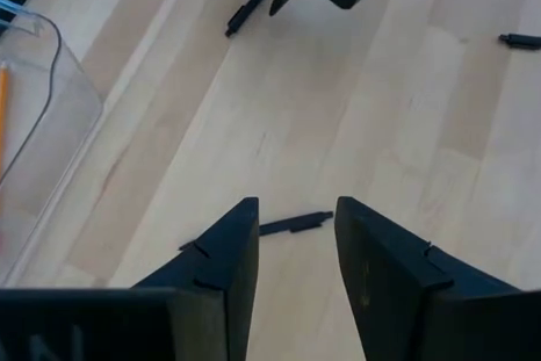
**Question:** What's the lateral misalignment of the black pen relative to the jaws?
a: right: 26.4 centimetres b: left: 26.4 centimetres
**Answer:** a

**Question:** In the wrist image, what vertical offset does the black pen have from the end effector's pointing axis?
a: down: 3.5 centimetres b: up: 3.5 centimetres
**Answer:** b

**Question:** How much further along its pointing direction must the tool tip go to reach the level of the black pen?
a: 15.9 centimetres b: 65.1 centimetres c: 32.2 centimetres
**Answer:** c

